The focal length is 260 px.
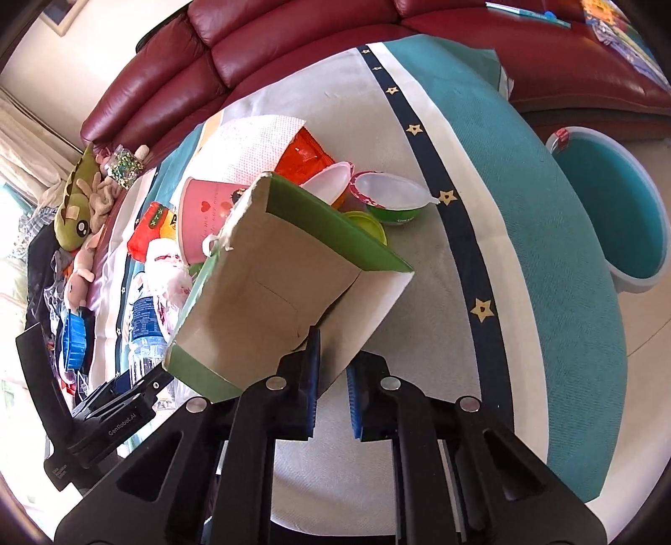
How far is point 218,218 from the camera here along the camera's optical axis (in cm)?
16.6

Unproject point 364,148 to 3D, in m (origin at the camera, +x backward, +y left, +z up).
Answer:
(-0.238, -0.033, 0.123)

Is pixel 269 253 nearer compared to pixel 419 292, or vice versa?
pixel 269 253

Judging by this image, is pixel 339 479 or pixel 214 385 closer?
pixel 214 385

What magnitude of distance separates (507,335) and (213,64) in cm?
120.5

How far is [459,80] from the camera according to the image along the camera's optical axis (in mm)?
224

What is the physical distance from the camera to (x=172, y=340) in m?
0.113

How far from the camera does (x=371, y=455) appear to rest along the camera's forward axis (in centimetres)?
14.1

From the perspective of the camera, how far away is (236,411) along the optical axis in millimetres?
63

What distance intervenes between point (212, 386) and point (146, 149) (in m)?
1.101

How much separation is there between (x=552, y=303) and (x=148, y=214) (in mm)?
452

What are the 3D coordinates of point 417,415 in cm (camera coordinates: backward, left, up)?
(-6.2, -2.5, -4.1)

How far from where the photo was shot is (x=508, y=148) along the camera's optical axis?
174 millimetres

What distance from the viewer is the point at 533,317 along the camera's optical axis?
5.11 inches

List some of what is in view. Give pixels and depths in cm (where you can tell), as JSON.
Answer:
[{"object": "open green carton", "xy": [277, 285], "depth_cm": 12.4}, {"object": "red leather sofa", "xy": [260, 46]}, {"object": "teal bucket", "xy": [617, 210]}]

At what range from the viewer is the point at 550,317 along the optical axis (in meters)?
0.123

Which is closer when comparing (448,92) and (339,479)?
(339,479)

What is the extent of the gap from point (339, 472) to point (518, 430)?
126mm
